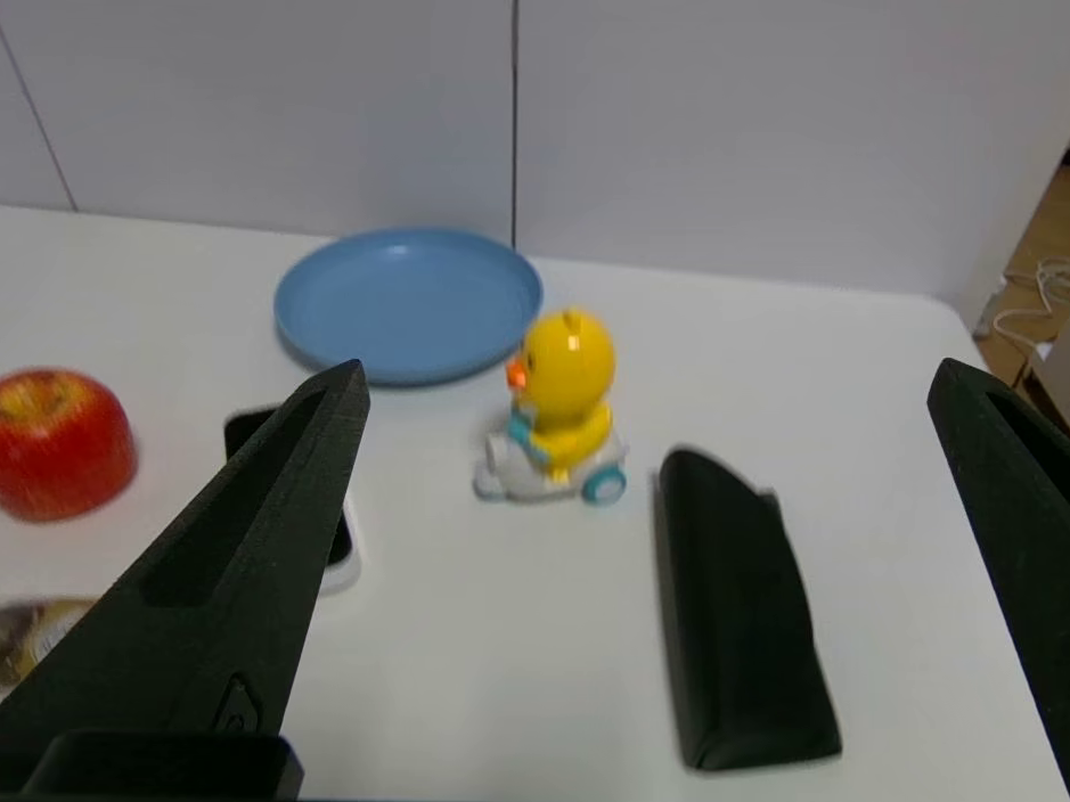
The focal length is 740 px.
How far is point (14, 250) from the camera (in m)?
0.616
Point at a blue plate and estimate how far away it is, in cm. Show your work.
Location: (411, 300)
Endpoints: (275, 307), (539, 307)
Size in the image = 539 - 275 = 264 px
Actual size ~ 19.6 cm
Depth = focal length * actual size / size in the image = 740 * 19.6 / 264 = 54.9 cm
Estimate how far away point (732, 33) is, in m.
0.520
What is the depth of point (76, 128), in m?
0.613
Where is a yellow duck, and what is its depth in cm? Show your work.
Location: (563, 366)
Endpoints: (513, 395), (604, 395)
Size in the image = 604 - 513 = 91 px
Actual size ~ 4.8 cm
Depth = focal length * actual size / size in the image = 740 * 4.8 / 91 = 39.0 cm
